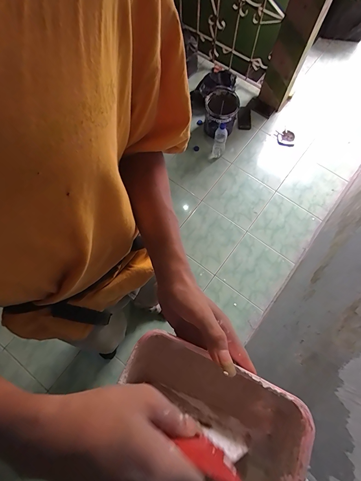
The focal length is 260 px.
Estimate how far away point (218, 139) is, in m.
1.420
